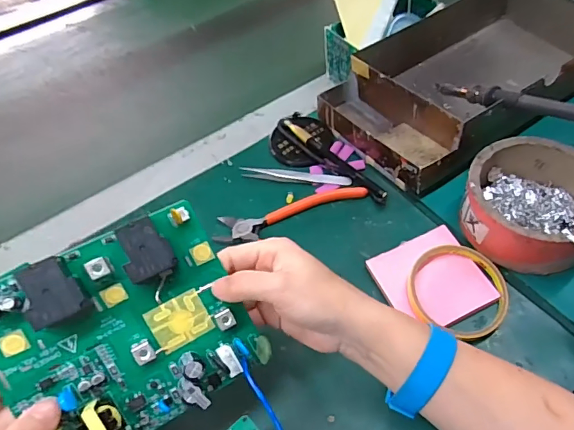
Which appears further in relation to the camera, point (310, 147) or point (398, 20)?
point (398, 20)

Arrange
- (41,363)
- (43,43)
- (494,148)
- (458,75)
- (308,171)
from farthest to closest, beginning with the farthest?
1. (43,43)
2. (458,75)
3. (308,171)
4. (494,148)
5. (41,363)

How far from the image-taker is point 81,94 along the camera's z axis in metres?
0.627

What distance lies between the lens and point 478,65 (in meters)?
0.540

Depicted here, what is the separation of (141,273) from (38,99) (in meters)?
0.458

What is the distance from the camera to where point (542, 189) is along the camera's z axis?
0.412m

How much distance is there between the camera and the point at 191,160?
51.3 cm

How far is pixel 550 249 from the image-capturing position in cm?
33.4

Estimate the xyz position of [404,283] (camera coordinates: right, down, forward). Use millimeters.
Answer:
(101, 58, 363)

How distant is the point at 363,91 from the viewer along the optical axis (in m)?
0.496

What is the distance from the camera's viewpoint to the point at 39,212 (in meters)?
0.510

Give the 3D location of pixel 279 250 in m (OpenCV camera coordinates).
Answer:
(-0.003, 0.024, 0.288)

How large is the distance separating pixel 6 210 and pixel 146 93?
8.71 inches

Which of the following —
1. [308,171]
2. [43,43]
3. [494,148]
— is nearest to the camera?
[494,148]

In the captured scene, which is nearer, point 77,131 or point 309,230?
point 309,230

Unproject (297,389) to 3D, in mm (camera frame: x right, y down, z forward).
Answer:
(10, 136, 339)

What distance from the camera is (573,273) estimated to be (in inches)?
14.06

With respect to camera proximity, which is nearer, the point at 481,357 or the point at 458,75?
the point at 481,357

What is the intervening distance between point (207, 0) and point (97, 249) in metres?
0.629

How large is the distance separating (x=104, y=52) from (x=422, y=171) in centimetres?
50.5

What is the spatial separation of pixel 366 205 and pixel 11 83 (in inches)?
19.32

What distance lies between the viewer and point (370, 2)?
54.4cm

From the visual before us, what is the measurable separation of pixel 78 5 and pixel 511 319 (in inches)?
30.85
